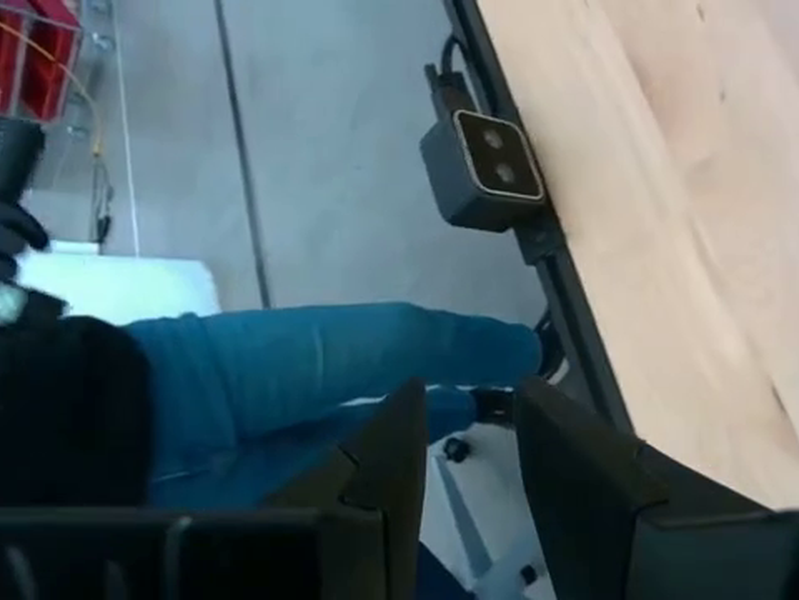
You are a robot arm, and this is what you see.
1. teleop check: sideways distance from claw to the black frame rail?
4.3 cm to the right
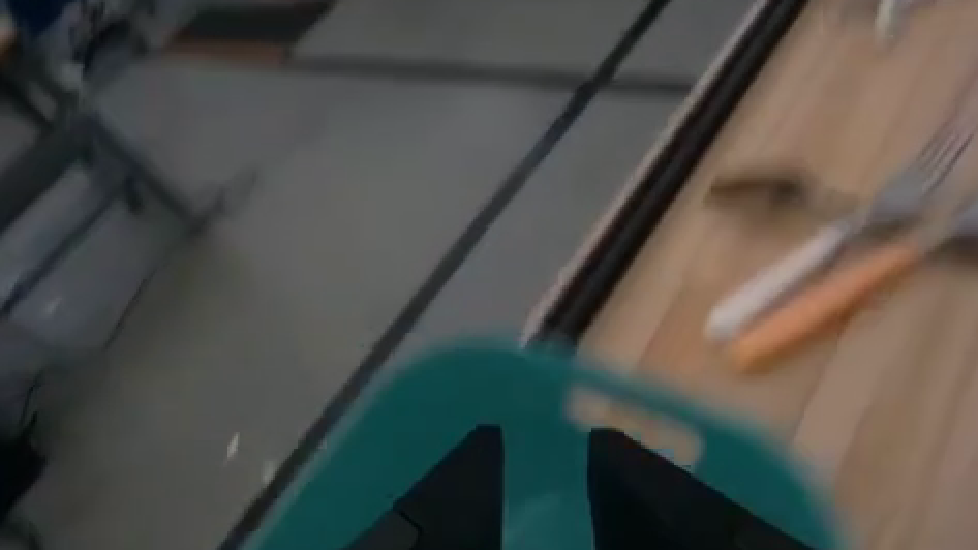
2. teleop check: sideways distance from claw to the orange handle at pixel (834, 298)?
16.5 cm to the right
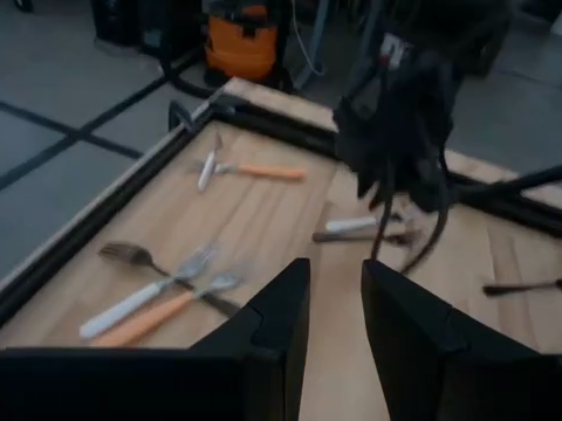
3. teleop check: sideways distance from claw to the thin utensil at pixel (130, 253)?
22.0 cm to the left
